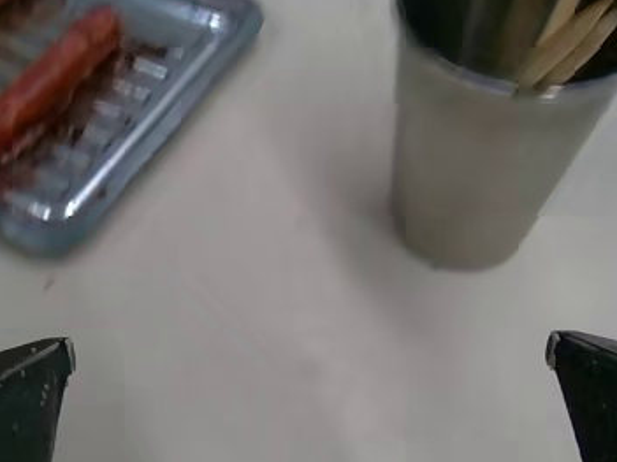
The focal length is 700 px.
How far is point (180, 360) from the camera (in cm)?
24.3
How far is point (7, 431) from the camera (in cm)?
7.9
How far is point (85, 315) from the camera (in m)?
0.256
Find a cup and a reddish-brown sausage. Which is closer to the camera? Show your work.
Cup: at (482, 150), depth ~ 20.0 cm
Reddish-brown sausage: at (50, 81), depth ~ 30.4 cm
Compare the depths: 20.0 < 30.4
Closer to the camera: cup
